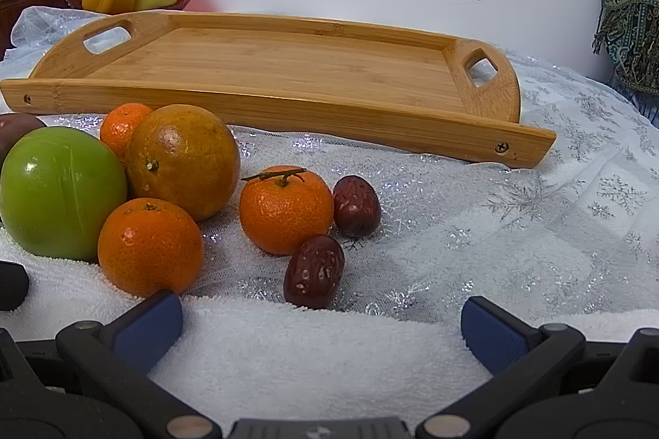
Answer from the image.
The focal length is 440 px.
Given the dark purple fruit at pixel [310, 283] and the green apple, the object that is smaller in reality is the dark purple fruit.
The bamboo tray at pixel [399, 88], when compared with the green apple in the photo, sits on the right.
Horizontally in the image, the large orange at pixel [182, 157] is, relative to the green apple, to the right.
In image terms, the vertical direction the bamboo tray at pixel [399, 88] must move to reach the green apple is down.
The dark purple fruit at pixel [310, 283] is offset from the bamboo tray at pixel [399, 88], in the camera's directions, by 6.3 cm left, 11.4 cm down and 17.0 cm back.
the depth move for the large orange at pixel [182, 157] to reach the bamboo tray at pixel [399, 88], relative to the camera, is farther
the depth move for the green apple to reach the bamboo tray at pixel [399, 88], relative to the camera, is farther
